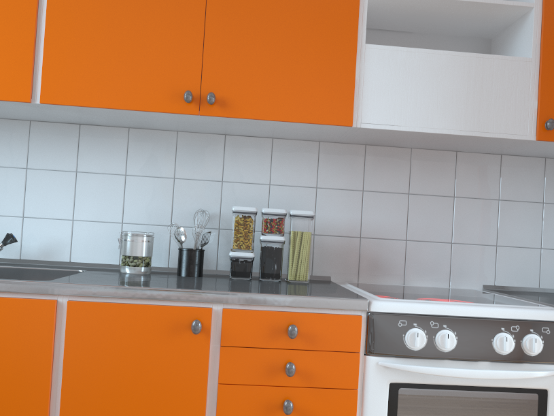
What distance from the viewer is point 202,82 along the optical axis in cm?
202

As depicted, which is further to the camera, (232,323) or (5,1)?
(5,1)

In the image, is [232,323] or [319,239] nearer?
[232,323]

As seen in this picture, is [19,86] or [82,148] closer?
[19,86]

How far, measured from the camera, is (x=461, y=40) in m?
2.47

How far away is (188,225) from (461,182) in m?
1.11

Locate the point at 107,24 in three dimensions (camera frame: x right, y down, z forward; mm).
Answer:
(-559, -603, 2002)

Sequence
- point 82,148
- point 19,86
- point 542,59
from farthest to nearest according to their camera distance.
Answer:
point 82,148 > point 542,59 > point 19,86

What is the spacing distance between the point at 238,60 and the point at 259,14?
6.8 inches

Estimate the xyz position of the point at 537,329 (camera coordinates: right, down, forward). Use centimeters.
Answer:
(76, 35, 174)

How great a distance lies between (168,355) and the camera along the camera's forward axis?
5.46ft

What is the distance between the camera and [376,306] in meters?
1.72

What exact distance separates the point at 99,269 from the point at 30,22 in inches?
34.6

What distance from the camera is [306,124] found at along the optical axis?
206 centimetres

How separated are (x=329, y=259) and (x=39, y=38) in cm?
131

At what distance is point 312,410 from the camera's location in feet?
5.54

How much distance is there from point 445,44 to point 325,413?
1.56 metres

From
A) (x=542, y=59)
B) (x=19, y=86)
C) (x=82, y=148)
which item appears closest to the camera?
(x=19, y=86)

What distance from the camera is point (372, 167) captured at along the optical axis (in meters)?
2.41

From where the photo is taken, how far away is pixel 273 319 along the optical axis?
5.55ft

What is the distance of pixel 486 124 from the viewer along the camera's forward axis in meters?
2.09

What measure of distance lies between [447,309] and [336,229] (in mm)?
738

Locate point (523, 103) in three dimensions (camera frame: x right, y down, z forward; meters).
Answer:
(0.86, -0.36, 2.11)
